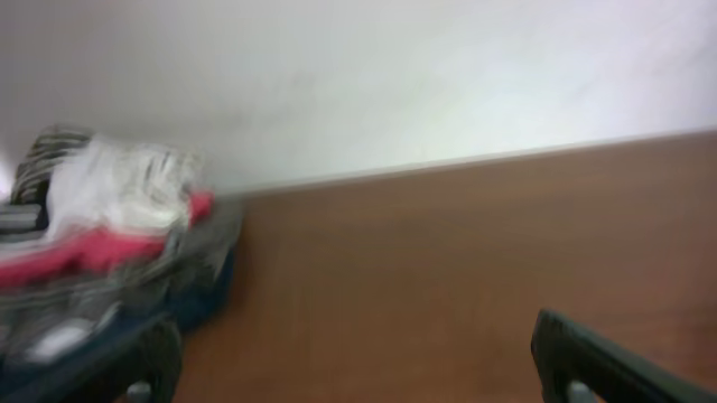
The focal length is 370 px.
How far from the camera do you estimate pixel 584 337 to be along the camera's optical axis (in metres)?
0.076

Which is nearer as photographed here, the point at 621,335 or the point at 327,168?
the point at 621,335

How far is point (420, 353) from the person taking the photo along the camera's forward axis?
0.987 ft

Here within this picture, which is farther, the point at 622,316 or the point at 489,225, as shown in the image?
the point at 489,225

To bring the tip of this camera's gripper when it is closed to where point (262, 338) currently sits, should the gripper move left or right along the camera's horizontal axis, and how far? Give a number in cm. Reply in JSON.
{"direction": "left", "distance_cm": 8.8}

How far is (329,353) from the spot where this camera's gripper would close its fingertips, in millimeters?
237

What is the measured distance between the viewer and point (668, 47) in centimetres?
57.7

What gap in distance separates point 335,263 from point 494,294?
175mm

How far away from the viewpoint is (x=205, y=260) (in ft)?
1.139

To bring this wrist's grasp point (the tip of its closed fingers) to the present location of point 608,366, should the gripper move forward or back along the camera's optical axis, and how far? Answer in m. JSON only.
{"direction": "back", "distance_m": 0.028}

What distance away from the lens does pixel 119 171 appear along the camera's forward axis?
376 mm

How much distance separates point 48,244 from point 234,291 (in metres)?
0.175

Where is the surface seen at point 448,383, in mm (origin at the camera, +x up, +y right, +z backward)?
(-137, 67, -273)

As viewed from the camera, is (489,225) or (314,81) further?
(314,81)

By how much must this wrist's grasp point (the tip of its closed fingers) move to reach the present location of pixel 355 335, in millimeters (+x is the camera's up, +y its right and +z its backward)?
(-85, -2, -230)

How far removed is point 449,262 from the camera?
40.0 centimetres

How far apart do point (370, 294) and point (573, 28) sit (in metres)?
0.514

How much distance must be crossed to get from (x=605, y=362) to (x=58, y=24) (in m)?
0.691

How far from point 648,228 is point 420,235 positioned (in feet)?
0.849

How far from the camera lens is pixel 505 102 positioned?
597 mm

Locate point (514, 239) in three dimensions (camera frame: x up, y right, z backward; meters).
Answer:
(-0.043, 0.182, -0.425)

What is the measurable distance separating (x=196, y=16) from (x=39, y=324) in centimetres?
42.2

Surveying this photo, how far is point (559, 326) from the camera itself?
83mm

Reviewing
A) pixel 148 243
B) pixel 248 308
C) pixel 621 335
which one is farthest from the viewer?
pixel 248 308

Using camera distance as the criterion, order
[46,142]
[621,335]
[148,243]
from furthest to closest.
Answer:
1. [46,142]
2. [148,243]
3. [621,335]

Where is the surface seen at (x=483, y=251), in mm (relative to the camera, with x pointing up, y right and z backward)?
(-56, 140, -412)

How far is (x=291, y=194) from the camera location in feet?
1.976
